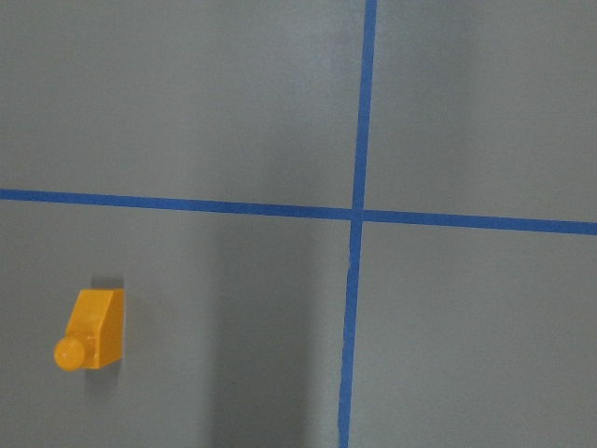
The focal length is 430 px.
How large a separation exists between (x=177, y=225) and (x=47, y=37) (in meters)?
0.23

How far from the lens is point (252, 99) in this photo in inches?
15.29

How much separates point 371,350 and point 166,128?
26.9 centimetres

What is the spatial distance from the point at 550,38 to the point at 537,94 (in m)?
0.05

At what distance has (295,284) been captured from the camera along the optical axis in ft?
1.23

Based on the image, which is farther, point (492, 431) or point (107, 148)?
point (107, 148)

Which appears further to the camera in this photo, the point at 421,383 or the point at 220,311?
the point at 220,311

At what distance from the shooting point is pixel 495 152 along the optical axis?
1.185 feet

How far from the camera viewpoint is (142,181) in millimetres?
396

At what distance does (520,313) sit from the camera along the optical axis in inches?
13.87

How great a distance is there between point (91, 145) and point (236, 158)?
0.14 m

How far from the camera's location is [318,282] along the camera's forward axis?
373 millimetres

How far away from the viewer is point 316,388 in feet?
1.21

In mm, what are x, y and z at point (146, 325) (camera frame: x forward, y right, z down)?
(389, -138, 93)

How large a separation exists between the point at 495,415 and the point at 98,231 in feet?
1.25

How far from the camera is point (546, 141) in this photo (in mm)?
357

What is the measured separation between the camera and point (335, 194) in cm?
37.5

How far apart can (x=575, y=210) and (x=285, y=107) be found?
0.842 ft

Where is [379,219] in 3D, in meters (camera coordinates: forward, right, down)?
(0.369, 0.068, -0.002)

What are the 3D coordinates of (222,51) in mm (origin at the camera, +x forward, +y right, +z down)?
(394, -70, -156)
